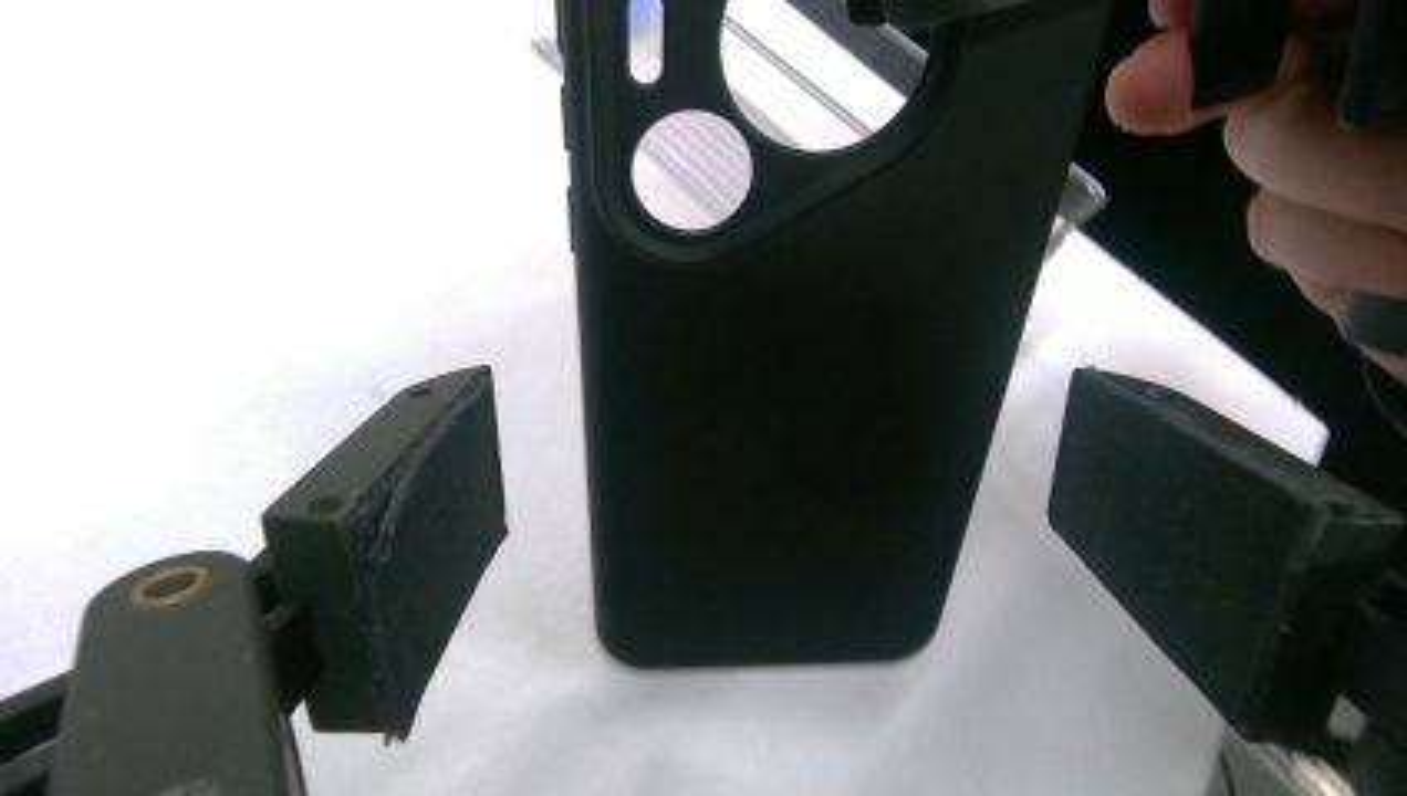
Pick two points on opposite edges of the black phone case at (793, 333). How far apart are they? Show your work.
Real span: about 7.2 cm
Edge pixels: (582, 333), (1020, 333)
Span in the image = 1020 - 582 = 438 px
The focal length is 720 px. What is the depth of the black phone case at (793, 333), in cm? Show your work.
Distance = focal length * real span / span in the image = 720 * 7.2 / 438 = 11.8 cm
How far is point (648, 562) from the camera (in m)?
0.132
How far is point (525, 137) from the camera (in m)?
0.302
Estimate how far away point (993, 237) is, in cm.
11.0
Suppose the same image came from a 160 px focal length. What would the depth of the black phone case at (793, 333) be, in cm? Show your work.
Distance = focal length * real span / span in the image = 160 * 7.2 / 438 = 2.6 cm
